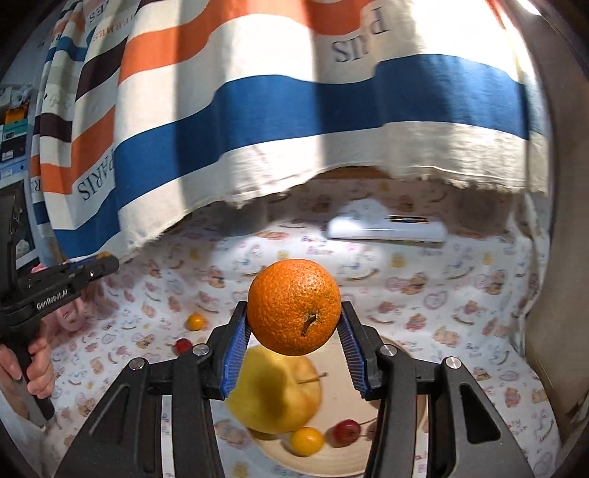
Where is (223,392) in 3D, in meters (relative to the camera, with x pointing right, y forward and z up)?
(-0.024, 0.063, -0.050)

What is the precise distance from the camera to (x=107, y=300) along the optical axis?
1.258ft

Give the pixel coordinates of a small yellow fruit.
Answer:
(307, 440)

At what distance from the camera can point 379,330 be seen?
28.7 cm

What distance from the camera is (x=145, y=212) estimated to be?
0.196 m

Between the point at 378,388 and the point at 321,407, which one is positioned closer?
the point at 378,388

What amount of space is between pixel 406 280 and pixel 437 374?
0.200 metres

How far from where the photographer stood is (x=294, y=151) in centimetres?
19.7

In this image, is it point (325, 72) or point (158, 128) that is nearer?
point (158, 128)

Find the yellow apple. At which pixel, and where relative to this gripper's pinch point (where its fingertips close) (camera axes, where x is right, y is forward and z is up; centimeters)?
[274,393], offset (-1.6, 1.4, -7.3)

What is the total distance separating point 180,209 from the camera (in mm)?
227

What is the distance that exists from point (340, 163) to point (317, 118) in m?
0.065

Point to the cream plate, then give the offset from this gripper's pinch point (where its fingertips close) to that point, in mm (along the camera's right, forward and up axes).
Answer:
(342,390), offset (52, 80, -121)

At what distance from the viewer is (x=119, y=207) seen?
19.2 cm

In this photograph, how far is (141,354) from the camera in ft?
0.878

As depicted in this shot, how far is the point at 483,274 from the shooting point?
0.713 ft

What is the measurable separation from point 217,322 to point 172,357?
99 mm

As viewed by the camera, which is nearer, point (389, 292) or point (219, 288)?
point (389, 292)

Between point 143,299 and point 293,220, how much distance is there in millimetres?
338

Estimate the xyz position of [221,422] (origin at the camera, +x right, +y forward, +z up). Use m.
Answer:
(-0.078, 0.178, -0.187)
